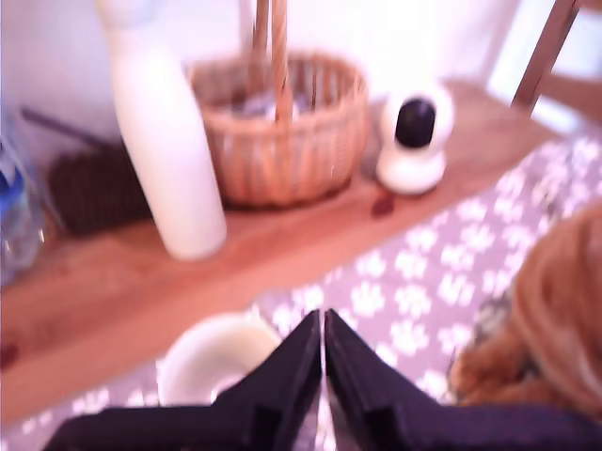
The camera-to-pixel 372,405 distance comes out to 77 millimetres.
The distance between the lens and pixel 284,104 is 393 millimetres.
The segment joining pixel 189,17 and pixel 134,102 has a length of 235 millimetres.
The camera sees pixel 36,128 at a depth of 512 millimetres.
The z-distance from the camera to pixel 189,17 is 514 millimetres.
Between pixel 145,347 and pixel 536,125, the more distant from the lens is pixel 536,125.
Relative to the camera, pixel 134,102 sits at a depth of 337 millimetres.
